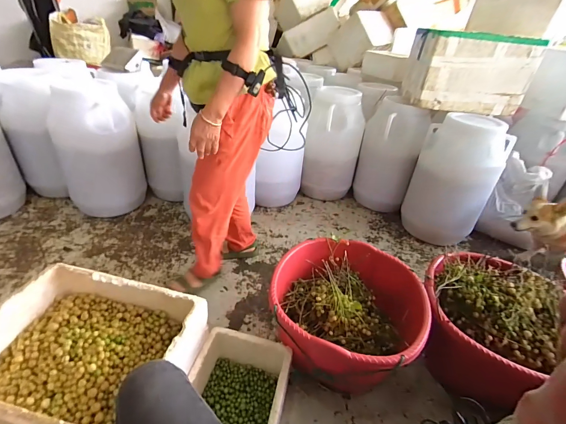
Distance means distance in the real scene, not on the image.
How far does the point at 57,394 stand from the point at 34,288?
31.2 centimetres

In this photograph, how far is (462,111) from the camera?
1430 millimetres

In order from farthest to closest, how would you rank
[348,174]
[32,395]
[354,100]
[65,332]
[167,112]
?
[348,174] > [354,100] > [167,112] > [65,332] > [32,395]

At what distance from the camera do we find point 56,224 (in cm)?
158.5

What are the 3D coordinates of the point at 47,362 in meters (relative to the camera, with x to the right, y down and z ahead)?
(-0.583, 0.373, 0.749)

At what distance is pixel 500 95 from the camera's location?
4.458 feet

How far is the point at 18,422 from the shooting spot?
22.22 inches

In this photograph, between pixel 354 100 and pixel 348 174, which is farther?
pixel 348 174

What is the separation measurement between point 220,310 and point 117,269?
0.529 metres

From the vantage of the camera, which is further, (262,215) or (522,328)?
(262,215)

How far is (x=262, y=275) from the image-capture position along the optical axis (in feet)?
4.517

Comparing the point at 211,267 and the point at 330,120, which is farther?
the point at 330,120

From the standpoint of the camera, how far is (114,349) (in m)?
0.763

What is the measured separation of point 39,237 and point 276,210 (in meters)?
1.223

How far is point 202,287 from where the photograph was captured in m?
1.263

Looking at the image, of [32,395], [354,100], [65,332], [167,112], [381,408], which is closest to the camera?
[32,395]

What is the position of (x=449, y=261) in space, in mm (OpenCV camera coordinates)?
(545, 162, 989)

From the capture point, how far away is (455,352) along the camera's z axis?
2.718ft

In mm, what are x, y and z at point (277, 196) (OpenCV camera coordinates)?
(-32, -97, 1885)

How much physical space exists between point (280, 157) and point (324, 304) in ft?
3.368

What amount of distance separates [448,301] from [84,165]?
5.595 ft

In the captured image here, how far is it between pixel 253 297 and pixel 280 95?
0.792 m

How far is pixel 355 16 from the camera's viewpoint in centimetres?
245.5
